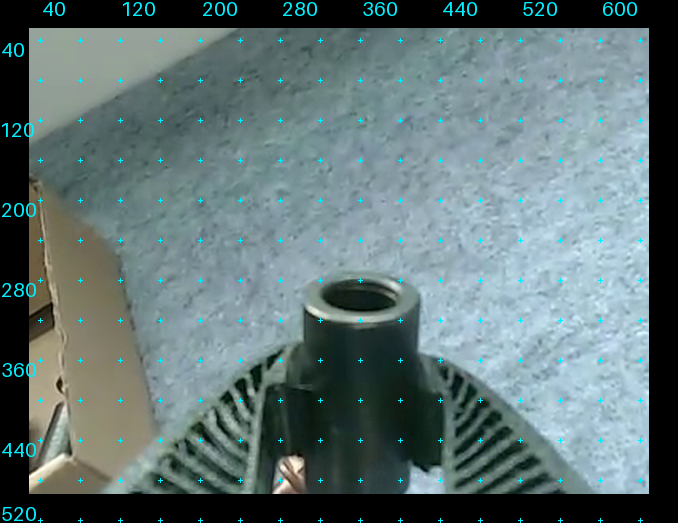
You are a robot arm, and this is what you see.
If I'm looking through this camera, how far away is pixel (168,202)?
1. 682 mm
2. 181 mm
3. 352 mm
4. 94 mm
3
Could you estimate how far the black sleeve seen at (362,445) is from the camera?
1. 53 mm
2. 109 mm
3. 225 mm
2
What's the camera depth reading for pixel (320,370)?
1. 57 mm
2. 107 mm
2
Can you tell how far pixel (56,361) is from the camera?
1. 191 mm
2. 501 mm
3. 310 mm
3
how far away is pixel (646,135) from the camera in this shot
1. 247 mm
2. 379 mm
1
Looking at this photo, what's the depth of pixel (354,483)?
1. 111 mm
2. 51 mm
1
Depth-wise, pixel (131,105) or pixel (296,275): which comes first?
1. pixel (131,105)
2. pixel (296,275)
2
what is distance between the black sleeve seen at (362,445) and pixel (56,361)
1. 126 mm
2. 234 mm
2
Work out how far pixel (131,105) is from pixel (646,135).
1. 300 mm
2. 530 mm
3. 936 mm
1
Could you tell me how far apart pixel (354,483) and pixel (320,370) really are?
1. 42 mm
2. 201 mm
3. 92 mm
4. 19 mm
4
